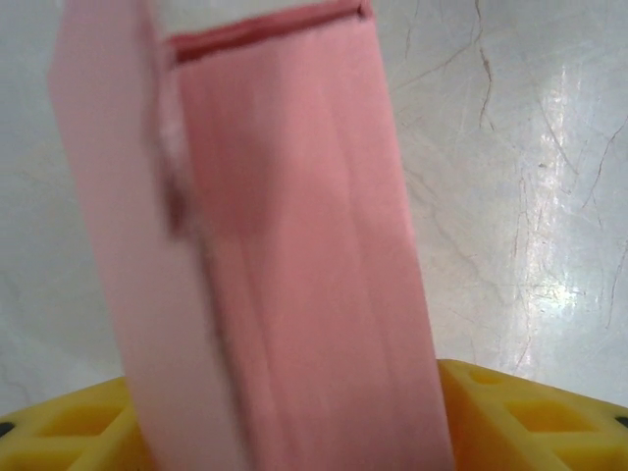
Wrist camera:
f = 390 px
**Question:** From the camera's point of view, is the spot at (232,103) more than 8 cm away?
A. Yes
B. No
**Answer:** B. No

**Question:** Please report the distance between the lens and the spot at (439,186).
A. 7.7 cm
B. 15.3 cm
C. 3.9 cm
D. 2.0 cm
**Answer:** B. 15.3 cm

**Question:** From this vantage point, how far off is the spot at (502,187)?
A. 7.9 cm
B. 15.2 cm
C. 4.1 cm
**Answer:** B. 15.2 cm

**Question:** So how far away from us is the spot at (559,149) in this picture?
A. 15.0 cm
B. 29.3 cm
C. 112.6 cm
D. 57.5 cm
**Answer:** A. 15.0 cm

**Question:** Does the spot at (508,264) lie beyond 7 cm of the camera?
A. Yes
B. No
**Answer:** A. Yes

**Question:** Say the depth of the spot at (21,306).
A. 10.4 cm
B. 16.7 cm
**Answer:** B. 16.7 cm

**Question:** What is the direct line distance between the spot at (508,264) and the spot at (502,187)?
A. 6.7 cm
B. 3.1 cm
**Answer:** B. 3.1 cm

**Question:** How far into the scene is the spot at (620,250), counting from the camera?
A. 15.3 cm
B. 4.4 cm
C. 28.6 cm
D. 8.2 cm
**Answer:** A. 15.3 cm

